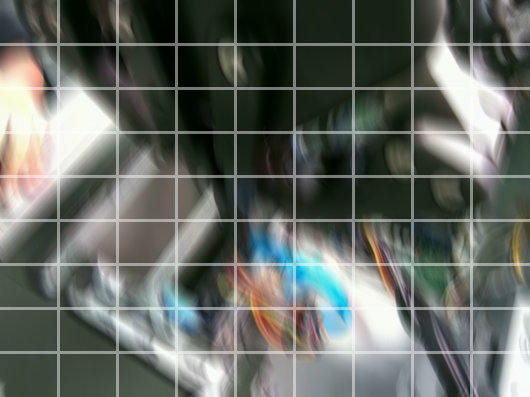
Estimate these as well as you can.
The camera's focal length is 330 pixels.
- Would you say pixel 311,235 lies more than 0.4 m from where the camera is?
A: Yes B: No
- B
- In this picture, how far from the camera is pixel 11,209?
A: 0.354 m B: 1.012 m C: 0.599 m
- A
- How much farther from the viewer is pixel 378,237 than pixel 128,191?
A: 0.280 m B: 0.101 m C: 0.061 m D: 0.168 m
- B
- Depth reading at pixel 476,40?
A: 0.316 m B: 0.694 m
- A
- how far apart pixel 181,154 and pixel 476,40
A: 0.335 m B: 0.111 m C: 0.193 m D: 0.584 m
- A
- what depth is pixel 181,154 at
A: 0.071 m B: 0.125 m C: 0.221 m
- B
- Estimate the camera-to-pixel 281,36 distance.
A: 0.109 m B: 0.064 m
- B
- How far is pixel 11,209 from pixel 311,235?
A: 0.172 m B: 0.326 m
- B
